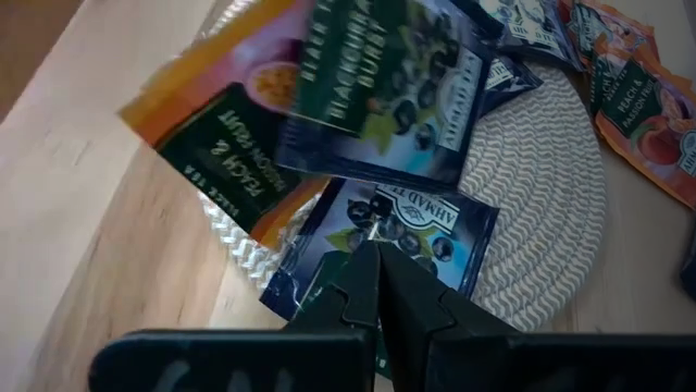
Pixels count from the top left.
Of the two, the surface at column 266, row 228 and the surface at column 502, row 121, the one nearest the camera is the surface at column 266, row 228.
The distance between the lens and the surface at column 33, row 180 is 11.5cm.
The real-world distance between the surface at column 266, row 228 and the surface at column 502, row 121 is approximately 12.5cm.
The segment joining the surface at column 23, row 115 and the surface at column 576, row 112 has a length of 24.3cm.
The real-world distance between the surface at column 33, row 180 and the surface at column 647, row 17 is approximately 36.6cm.
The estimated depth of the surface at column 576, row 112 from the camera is 18.5cm.
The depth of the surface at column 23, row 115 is 12.1cm.
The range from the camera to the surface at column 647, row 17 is 24.9cm.
